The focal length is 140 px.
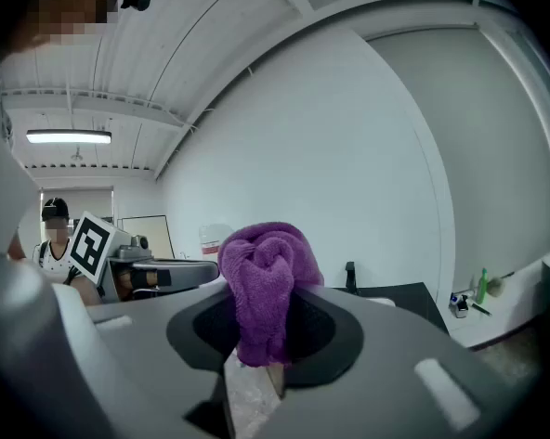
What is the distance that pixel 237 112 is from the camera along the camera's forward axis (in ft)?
3.89

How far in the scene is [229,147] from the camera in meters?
1.29

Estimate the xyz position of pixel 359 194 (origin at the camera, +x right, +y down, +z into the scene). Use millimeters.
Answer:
(478, -138, 722)

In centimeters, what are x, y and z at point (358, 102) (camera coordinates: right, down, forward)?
(51.1, -70.5, 62.2)

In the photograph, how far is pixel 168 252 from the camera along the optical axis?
8.879ft

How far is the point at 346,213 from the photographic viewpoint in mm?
777

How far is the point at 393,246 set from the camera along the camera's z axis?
639 millimetres

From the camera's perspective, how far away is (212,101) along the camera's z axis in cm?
142.1

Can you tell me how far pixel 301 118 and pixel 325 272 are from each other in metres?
1.08

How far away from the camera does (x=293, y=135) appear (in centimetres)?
89.9

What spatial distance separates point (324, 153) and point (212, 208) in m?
1.32

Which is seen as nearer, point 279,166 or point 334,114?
point 334,114

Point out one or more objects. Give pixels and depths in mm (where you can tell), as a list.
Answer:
- faucet (349,277): 692 mm
- cloth (268,284)

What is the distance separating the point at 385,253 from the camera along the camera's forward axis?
2.191ft

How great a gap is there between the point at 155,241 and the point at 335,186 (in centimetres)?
361.1

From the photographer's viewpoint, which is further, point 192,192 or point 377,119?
point 192,192

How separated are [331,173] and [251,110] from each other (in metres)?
0.96

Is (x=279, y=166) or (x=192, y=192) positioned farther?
(x=192, y=192)
